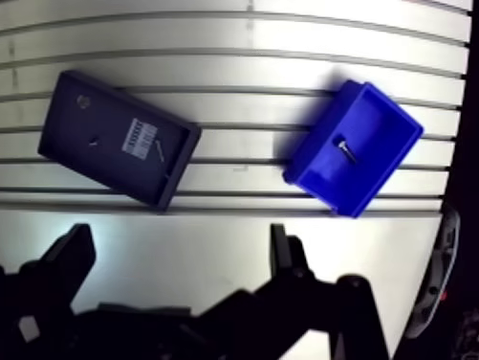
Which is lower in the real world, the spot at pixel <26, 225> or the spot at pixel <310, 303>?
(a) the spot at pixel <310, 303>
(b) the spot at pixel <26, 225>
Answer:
(b)
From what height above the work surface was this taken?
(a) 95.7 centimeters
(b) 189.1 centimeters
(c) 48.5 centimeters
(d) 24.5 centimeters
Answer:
(c)
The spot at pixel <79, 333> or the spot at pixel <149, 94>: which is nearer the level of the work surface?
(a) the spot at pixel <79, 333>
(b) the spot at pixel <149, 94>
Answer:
(b)
